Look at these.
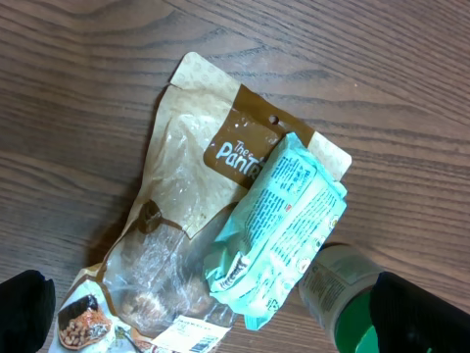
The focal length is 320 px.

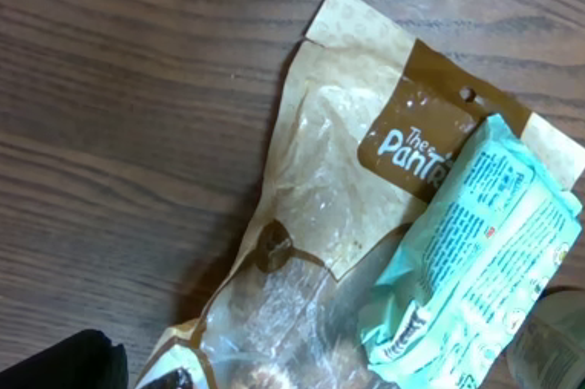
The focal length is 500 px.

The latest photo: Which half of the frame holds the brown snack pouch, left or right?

right

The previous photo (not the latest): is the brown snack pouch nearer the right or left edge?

left

